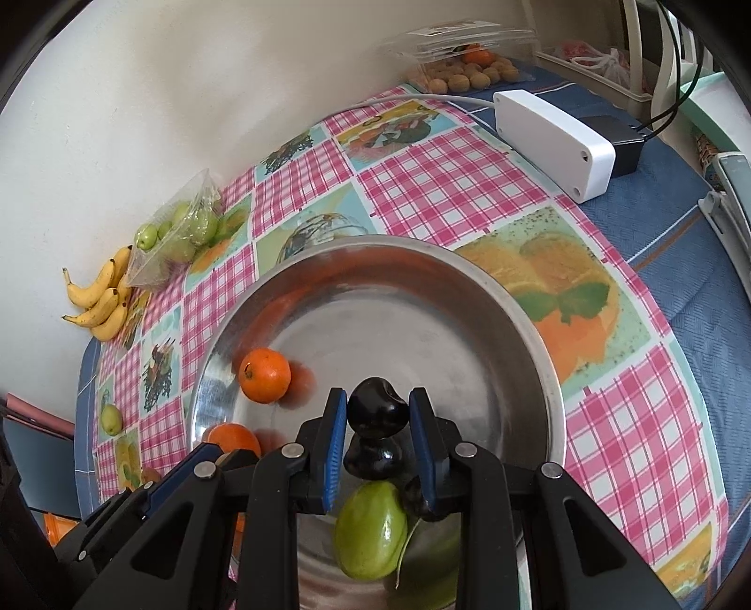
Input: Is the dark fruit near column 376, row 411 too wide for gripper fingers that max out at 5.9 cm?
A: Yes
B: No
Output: B
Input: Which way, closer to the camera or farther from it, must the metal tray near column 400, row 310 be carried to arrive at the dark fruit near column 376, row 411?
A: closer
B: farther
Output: A
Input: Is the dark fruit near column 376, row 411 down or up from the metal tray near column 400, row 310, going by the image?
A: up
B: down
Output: B
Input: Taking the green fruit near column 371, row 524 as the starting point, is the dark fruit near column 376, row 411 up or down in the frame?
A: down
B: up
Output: B
